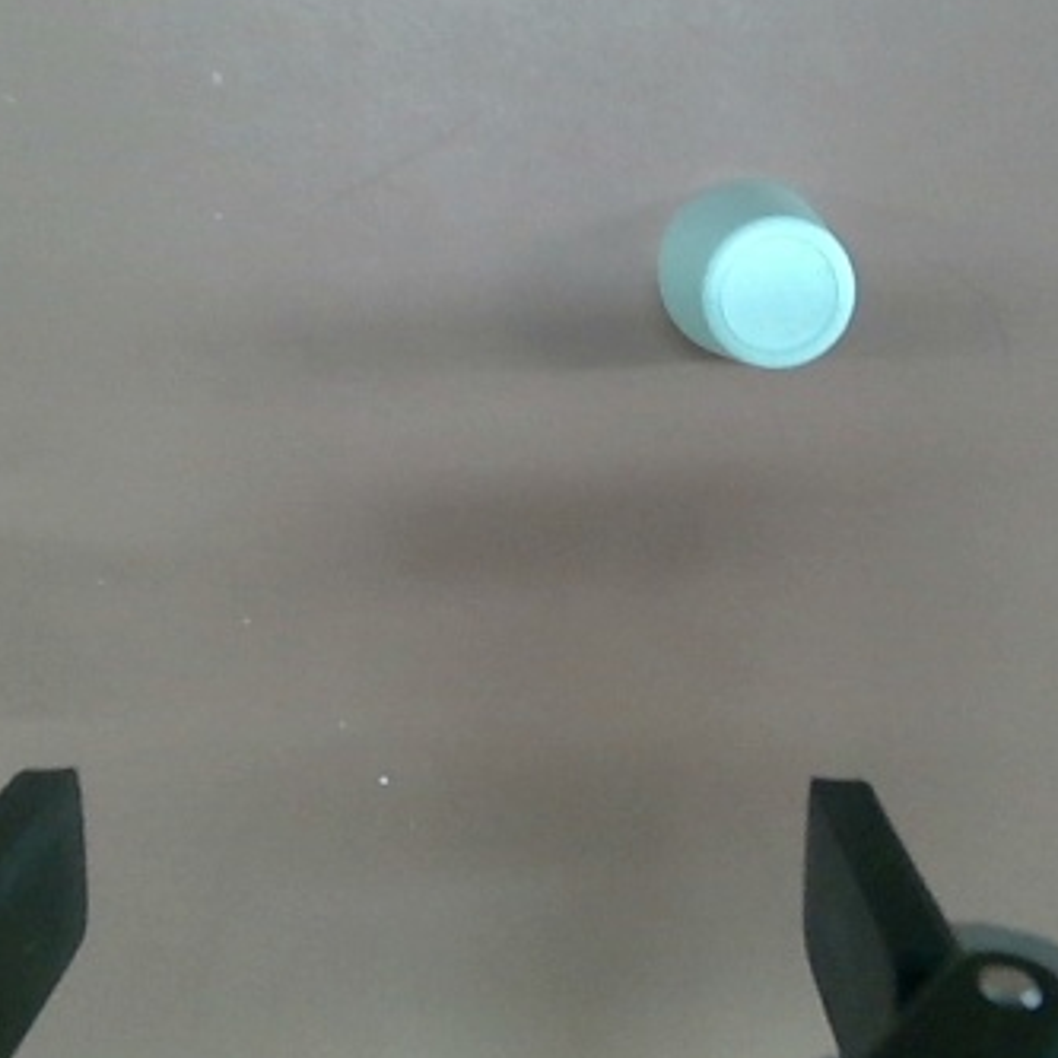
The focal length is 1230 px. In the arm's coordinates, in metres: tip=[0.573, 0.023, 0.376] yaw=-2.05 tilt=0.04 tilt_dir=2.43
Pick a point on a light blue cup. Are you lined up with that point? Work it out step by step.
Light blue cup: at (754, 274)
Where the gripper would land: (514, 360)
Error right in the image ≈ 0.089 m
Error up in the image ≈ 0.044 m
Image right, in the arm's axes = (cos(yaw), sin(yaw)) = (cos(-2.05), sin(-2.05)) = (-0.461, -0.887)
Image up, in the arm's axes = (-sin(yaw), cos(yaw)) = (0.887, -0.461)
Move = error right × image right + error up × image up = 0.089 × (-0.461, -0.887) + 0.044 × (0.887, -0.461) = (-0.002, -0.099) m
Target = tip + move = (0.573, 0.023) + (-0.002, -0.099) = (0.571, -0.076) m
Length of the move = √((-0.002)² + (-0.099)²) = 0.099 m
Lined up (within 0.02 m)? 0.099 ≥ 0.02, so no
